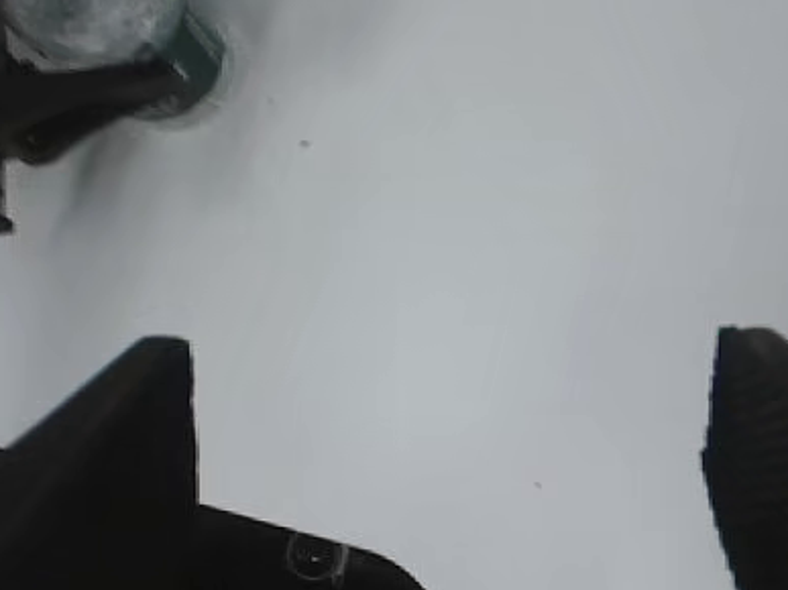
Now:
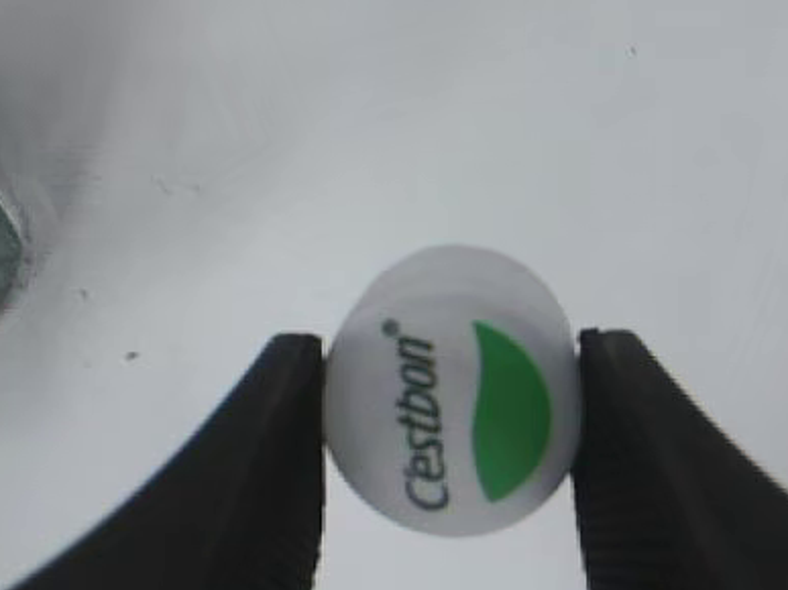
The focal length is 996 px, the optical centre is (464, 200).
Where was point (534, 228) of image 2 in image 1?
[599, 66]
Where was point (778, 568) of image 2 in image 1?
on the gripper
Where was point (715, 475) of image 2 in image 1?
on the gripper
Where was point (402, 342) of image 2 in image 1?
out of view
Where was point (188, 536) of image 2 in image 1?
on the gripper
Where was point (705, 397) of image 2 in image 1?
[748, 185]
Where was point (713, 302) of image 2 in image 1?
[745, 109]
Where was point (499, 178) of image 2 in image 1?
[571, 32]
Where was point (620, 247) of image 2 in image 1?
[665, 73]
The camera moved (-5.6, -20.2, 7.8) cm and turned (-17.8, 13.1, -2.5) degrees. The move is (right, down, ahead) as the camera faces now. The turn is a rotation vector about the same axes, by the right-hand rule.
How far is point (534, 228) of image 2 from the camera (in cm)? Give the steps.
Match in image 1: (599, 66)
Lens distortion: small
With the camera's turn undone = (599, 66) rotated by (17.8, -13.1, 2.5) degrees = (384, -272)
Parallax in y = -272 − 228 = -500 px
Pixels from centre = -272 − 200 = -472 px
Depth = (focal length × move down − pixels from centre × move ahead) ÷ parallax = (996 × (-20.2) − (-472) × 7.8) ÷ (-500) = (-20119.2 − (-3681.6)) ÷ (-500) = -16437.6 ÷ (-500) = 32.9 cm
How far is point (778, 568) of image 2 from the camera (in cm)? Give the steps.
Match in image 1: it moves with the camera, so can't triangulate
Depth by eye ≈ 7.2 cm
